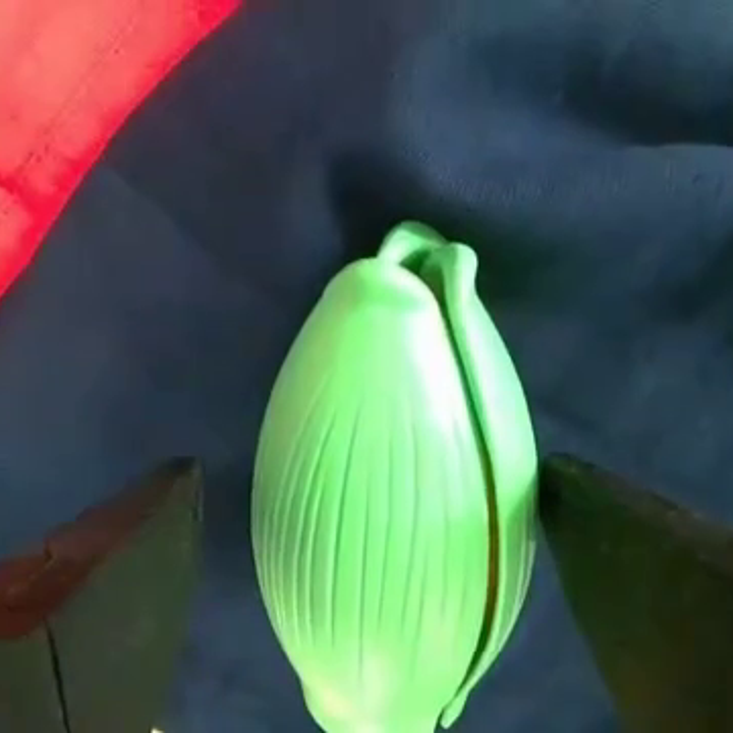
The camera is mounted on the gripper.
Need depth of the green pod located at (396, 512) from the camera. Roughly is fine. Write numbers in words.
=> Nine centimetres.
